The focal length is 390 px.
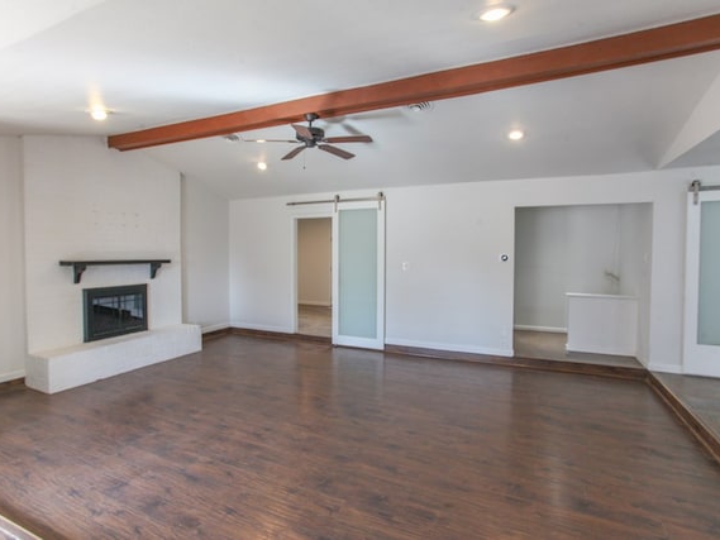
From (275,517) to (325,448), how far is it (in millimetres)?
821

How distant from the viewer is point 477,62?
2.82m

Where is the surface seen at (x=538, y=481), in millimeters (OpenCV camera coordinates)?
(1171, 1390, 2623)

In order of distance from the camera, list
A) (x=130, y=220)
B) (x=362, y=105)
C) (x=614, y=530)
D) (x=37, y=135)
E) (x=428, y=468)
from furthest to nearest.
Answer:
1. (x=130, y=220)
2. (x=37, y=135)
3. (x=362, y=105)
4. (x=428, y=468)
5. (x=614, y=530)

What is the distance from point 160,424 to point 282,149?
342cm

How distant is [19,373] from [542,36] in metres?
5.94

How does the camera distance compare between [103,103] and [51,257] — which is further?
[51,257]

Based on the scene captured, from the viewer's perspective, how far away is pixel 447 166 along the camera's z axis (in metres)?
5.04

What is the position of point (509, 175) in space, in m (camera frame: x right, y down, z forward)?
(1.93, -1.23, 5.16)

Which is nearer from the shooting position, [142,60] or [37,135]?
[142,60]

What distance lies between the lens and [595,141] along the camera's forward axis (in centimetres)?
409

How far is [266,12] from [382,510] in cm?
283

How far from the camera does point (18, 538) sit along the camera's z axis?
6.60 feet

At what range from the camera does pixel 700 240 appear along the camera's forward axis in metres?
4.42

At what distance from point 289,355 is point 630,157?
4.90 meters

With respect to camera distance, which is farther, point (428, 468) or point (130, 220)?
point (130, 220)

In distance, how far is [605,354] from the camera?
17.7 feet

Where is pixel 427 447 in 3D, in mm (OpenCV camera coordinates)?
(517, 1374, 3065)

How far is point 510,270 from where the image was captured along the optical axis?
5.35m

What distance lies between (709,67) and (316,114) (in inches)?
116

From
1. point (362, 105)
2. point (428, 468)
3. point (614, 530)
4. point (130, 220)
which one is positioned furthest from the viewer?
point (130, 220)

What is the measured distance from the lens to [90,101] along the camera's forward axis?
331 cm

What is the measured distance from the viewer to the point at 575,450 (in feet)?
9.97
